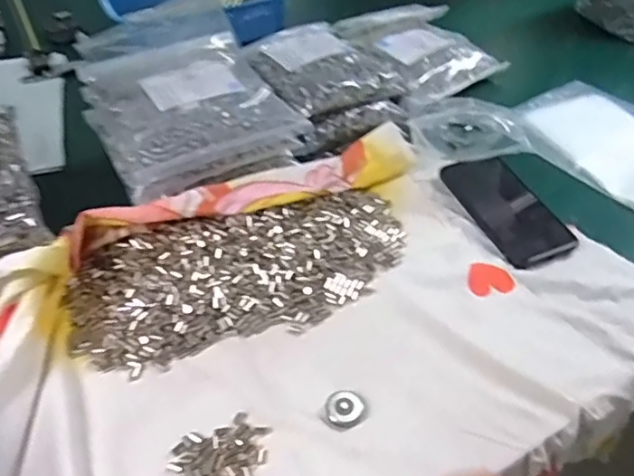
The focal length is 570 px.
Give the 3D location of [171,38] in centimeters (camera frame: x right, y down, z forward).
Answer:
(-17.8, -24.3, 70.1)

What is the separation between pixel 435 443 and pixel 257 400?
14.8 centimetres

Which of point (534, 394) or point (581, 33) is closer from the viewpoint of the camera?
point (534, 394)

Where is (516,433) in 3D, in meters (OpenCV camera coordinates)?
(0.159, 0.155, 0.457)

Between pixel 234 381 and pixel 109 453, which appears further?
pixel 234 381

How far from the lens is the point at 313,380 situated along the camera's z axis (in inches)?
19.30

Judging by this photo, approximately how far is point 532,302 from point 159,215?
0.37 metres

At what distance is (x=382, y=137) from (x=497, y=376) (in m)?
0.31

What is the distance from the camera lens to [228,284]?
1.820ft

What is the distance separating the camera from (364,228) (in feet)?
2.04

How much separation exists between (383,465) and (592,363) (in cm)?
20.7

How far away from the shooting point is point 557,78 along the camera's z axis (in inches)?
43.70

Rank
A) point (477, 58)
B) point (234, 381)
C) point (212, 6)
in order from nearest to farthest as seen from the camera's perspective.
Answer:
point (234, 381) < point (212, 6) < point (477, 58)

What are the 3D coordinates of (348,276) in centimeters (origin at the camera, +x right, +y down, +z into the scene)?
(3.2, 3.8, 57.4)

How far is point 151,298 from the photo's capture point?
1.783 feet

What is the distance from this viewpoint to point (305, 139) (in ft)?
2.15

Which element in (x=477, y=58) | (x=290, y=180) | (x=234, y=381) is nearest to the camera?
(x=234, y=381)

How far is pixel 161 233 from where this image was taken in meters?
0.59

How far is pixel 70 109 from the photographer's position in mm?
795

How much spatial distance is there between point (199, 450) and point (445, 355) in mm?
221

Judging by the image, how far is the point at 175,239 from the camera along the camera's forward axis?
0.59 metres

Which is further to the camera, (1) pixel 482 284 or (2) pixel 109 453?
(1) pixel 482 284

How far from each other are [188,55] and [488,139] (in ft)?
1.26
